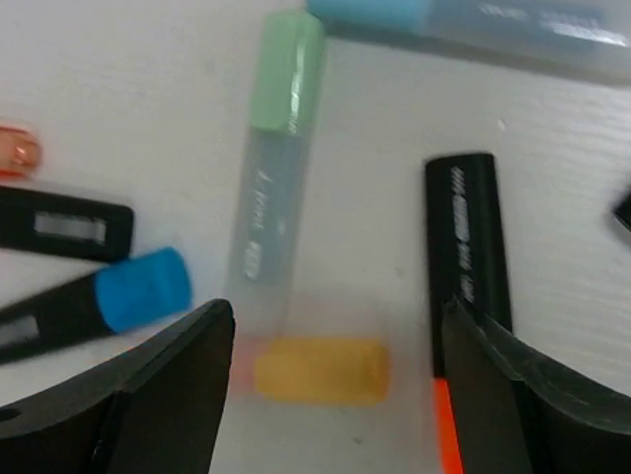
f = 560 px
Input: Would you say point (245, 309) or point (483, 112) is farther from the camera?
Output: Point (245, 309).
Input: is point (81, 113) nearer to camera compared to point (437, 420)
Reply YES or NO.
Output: NO.
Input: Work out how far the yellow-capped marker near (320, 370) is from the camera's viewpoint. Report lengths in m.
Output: Approximately 0.192 meters.
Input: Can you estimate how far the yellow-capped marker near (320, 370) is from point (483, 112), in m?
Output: Approximately 0.104 meters.
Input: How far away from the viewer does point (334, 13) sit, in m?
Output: Approximately 0.192 meters.
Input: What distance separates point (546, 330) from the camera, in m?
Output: Approximately 0.180 meters.
